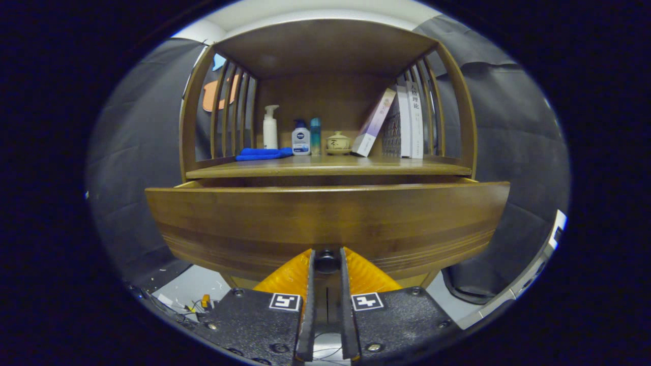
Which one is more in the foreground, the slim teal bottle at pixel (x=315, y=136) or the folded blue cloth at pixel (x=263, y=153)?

The folded blue cloth.

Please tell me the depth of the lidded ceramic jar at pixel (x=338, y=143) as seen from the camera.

About 52.7cm.

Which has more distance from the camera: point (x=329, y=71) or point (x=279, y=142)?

Point (x=279, y=142).

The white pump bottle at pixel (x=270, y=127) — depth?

About 54.4cm.

